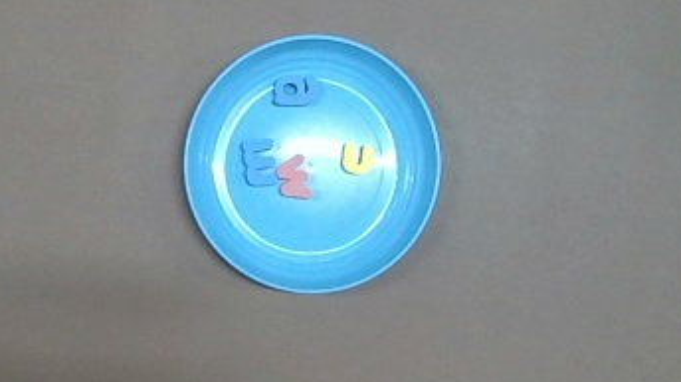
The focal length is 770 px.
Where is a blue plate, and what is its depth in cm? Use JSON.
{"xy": [315, 165], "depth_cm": 60.5}
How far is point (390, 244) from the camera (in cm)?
59.7
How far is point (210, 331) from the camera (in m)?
0.622
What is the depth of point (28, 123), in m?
0.608
